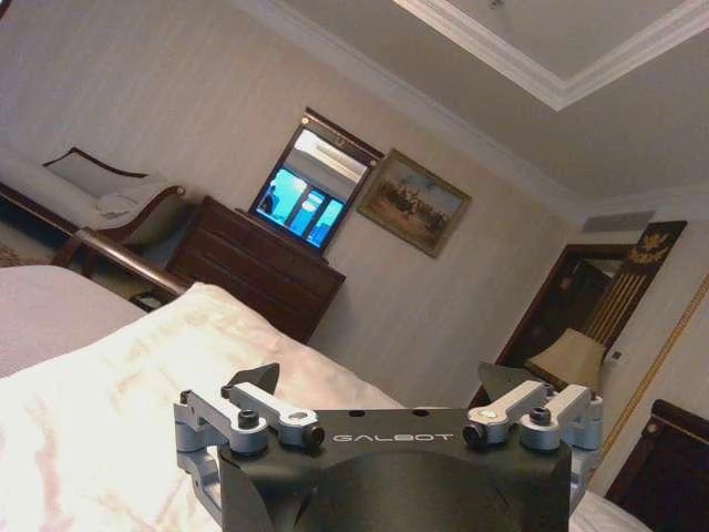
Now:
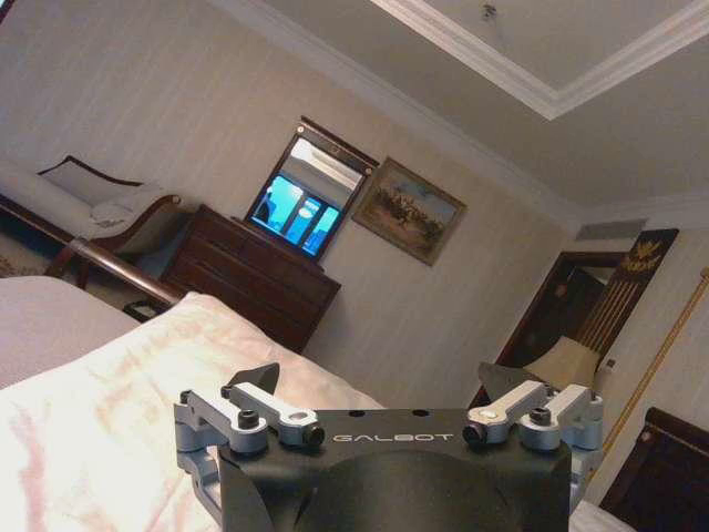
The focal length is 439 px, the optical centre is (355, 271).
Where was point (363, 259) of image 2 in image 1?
[368, 252]
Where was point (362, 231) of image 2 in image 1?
[367, 223]
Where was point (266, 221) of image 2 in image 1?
[270, 213]
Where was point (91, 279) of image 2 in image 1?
[97, 270]
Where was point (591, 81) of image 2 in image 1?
[599, 71]
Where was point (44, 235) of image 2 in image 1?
[50, 227]
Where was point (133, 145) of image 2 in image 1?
[137, 137]
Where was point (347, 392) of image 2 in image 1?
[354, 383]
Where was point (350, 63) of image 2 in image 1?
[355, 54]
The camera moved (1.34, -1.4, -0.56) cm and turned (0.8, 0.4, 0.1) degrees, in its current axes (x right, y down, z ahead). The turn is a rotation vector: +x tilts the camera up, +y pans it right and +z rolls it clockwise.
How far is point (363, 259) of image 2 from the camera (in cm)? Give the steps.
Match in image 1: (368, 252)
Lens distortion: small
Corrected for the turn = (368, 252) rotated by (-0.8, -0.4, -0.1) degrees = (365, 258)
Shift in x = 365 - 363 = 2 px, too small to triangulate
Depth by eye ≈ 371.7 cm
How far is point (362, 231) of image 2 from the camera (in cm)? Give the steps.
Match in image 1: (367, 223)
Lens distortion: small
Corrected for the turn = (367, 223) rotated by (-0.8, -0.4, -0.1) degrees = (364, 229)
Shift in x = 364 - 362 = 2 px, too small to triangulate
Depth by eye ≈ 370.3 cm
